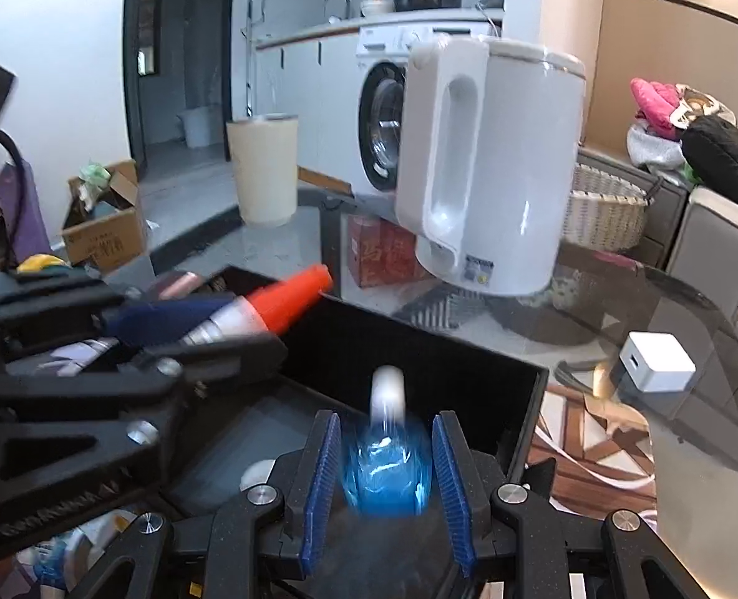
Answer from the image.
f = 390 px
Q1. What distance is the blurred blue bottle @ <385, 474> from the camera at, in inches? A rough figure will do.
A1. Around 4 inches.

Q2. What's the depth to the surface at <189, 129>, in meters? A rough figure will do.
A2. Depth: 3.03 meters.

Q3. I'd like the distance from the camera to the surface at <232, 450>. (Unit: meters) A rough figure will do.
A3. Close to 0.18 meters.

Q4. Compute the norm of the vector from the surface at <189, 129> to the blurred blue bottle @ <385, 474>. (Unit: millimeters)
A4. Straight line: 3750 millimeters.

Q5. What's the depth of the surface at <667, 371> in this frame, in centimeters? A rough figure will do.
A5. The surface at <667, 371> sits about 22 centimeters away.

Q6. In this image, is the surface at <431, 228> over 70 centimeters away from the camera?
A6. no

